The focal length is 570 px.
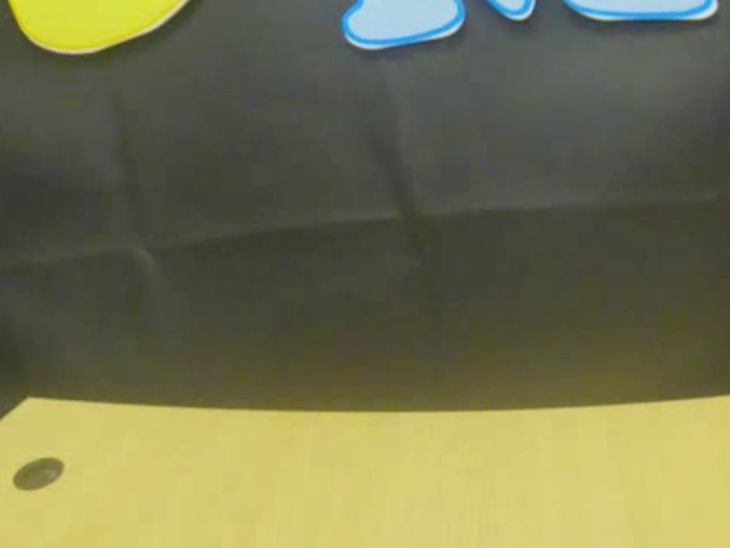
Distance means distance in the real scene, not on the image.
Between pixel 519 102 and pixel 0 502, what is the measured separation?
61.9cm

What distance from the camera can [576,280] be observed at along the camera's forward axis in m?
0.483

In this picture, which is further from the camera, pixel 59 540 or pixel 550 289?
pixel 550 289

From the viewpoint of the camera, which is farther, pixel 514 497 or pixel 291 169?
pixel 291 169

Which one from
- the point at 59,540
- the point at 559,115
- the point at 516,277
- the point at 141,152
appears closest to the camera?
the point at 59,540

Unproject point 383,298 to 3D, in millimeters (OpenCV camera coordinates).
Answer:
(19, 26, 546)

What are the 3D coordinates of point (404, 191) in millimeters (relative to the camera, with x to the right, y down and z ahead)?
(40, -86, 512)

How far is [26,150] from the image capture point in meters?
0.585

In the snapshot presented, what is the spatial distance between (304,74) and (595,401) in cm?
44.8

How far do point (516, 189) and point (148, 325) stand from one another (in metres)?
0.450

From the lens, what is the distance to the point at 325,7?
0.478 meters

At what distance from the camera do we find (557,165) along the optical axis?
0.460 meters

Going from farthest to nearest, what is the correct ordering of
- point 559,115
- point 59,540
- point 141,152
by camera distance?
point 141,152, point 559,115, point 59,540

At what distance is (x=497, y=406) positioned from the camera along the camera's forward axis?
540 mm

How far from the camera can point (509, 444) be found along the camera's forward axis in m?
0.432

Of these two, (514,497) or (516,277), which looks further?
(516,277)

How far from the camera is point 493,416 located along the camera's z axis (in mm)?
474

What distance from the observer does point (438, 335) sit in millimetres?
540

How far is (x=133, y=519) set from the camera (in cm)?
36.5

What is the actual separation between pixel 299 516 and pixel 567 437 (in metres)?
0.234

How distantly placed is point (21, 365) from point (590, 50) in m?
0.845

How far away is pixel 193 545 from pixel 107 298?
0.398 meters

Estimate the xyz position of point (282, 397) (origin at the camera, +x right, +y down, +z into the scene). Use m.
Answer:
(-0.090, 0.159, 0.608)
